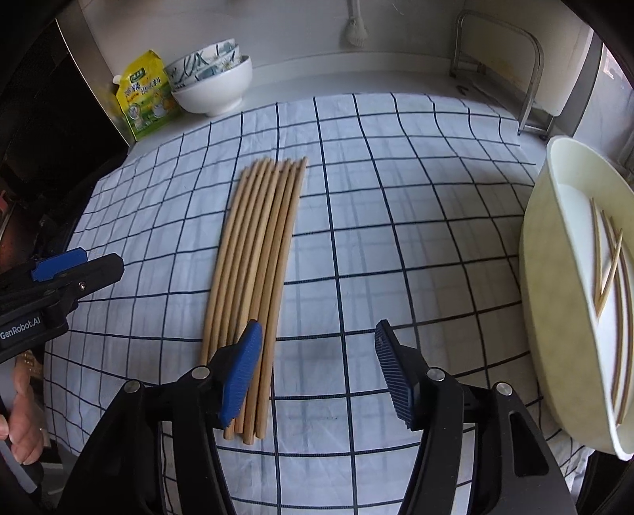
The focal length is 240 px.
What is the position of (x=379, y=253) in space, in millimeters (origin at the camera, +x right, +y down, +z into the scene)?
(43, -12, 170)

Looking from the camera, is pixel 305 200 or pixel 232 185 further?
pixel 232 185

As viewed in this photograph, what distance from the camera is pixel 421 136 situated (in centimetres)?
22.3

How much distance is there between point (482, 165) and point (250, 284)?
25.4 centimetres

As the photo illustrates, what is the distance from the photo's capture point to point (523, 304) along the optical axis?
0.413 ft

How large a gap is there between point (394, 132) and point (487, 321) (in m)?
0.212

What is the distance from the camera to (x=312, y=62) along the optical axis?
31.8cm

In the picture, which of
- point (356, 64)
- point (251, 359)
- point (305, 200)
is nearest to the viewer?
point (251, 359)

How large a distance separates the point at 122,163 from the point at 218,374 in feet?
1.616

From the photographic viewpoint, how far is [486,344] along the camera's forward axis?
0.428 ft

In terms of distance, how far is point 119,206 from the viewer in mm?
254

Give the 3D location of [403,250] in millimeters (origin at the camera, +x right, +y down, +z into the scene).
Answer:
(62, -14, 169)

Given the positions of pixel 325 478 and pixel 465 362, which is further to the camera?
pixel 465 362

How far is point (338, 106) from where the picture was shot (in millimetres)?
237

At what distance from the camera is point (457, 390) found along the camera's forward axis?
0.065m

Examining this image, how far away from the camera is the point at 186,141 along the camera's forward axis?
0.265 metres

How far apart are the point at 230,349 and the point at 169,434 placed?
12.2 cm

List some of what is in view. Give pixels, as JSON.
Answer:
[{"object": "cream basin", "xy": [535, 246]}]
